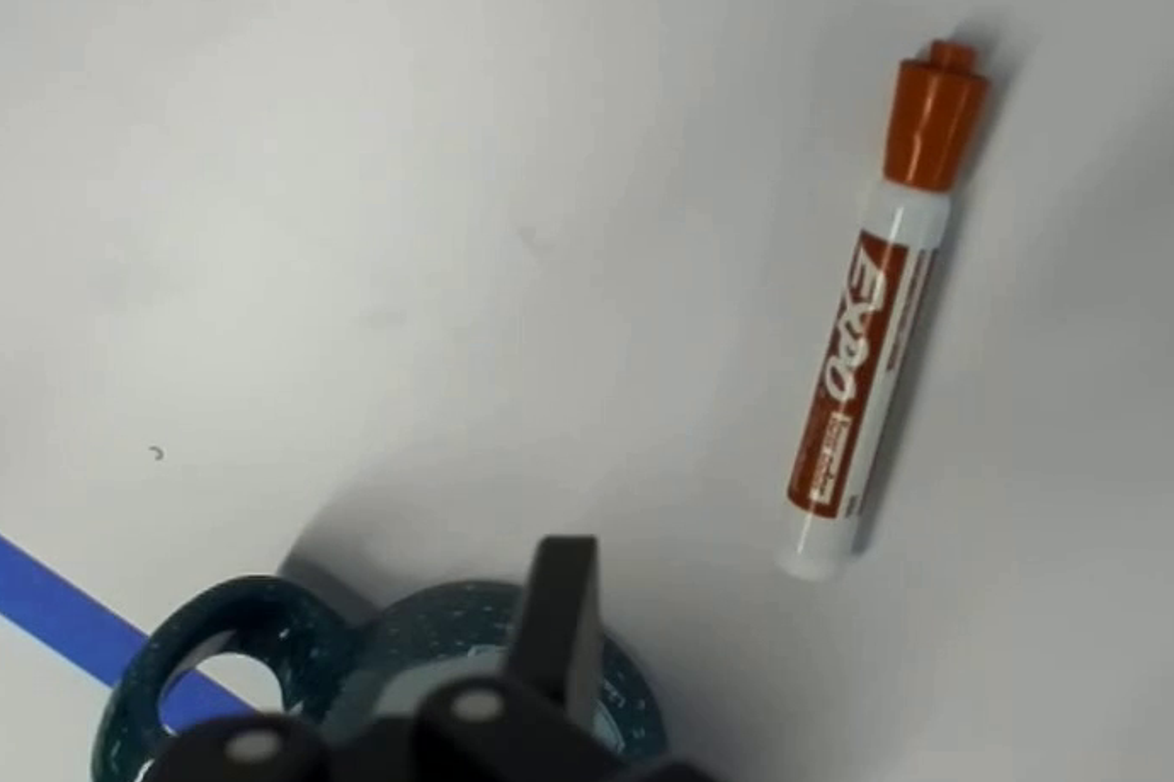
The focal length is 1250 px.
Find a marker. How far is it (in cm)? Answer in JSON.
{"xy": [938, 101], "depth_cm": 25.0}
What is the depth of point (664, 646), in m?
0.322
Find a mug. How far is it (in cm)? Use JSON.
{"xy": [356, 674], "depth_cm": 28.8}
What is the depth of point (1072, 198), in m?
0.265
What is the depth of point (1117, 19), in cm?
25.1
